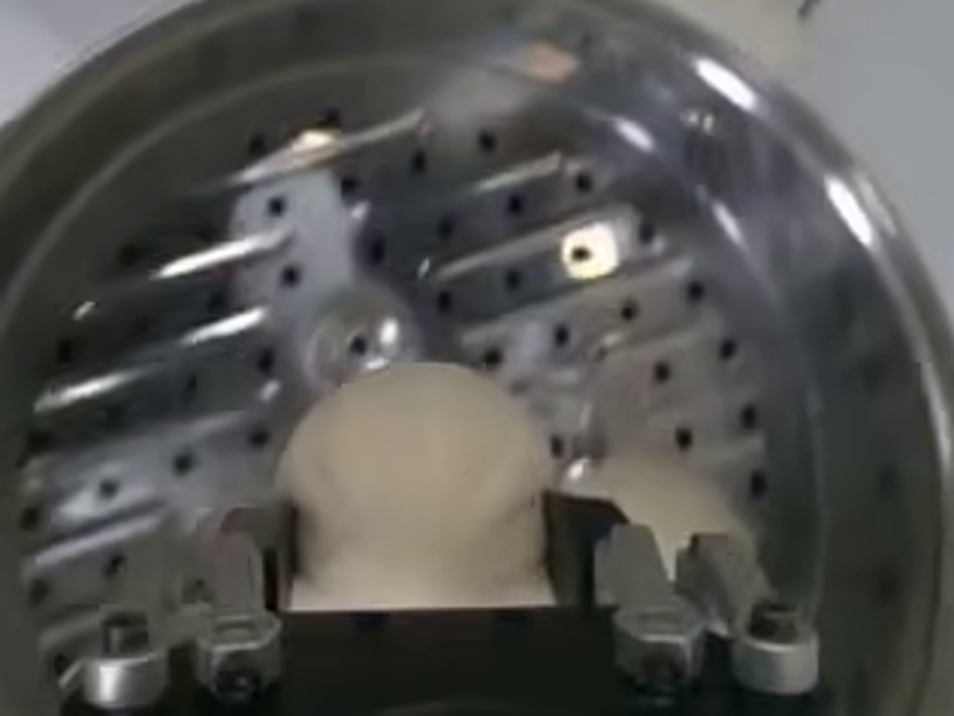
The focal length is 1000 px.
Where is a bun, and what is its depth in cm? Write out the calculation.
Location: (406, 469)
Endpoints: (282, 486), (550, 486)
Span in pixels = 550 - 282 = 268 px
True span ≈ 6.1 cm
Distance = focal length · true span / span in pixels = 1000 · 6.1 / 268 = 22.8 cm
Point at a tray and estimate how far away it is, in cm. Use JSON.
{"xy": [191, 342], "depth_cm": 32.5}
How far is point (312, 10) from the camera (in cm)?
28.9
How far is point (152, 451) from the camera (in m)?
0.321
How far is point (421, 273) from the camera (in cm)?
33.7
